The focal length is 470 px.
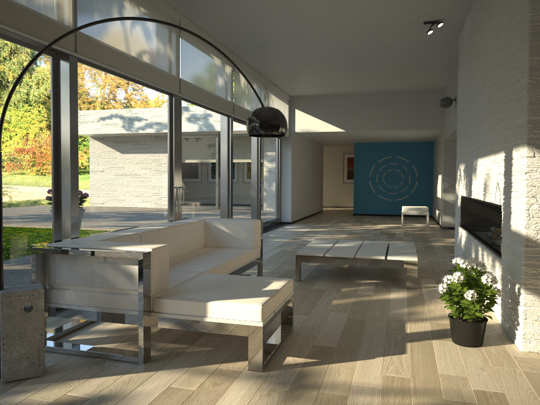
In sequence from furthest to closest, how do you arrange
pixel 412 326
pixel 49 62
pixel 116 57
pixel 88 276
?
pixel 116 57 > pixel 49 62 > pixel 412 326 > pixel 88 276

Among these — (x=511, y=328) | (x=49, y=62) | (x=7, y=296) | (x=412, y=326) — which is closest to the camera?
(x=7, y=296)

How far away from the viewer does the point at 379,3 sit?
5244mm

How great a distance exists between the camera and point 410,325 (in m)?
3.44

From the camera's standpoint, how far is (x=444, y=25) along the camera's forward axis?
19.6 feet

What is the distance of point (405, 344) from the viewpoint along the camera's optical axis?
9.97 ft

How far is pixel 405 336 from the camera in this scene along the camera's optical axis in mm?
3206

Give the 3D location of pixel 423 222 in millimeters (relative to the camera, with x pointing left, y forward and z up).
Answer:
(-3952, 12022, -663)

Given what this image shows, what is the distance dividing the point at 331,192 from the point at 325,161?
1.24m

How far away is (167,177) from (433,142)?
1007 cm

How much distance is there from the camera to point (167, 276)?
2.96 m

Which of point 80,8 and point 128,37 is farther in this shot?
point 128,37

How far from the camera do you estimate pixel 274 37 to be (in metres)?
6.53

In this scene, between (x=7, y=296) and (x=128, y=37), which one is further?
(x=128, y=37)

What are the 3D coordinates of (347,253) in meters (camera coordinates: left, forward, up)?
(-0.80, 4.87, -0.59)

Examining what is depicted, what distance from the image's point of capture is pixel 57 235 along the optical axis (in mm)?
3883

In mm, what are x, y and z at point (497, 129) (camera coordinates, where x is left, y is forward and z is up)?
(-1817, 3743, 532)

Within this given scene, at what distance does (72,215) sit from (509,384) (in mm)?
3321

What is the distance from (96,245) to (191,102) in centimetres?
355

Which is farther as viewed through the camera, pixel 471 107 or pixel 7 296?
pixel 471 107

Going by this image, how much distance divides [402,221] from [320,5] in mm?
6836

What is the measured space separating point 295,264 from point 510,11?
3646 millimetres

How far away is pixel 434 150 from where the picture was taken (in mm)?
13119
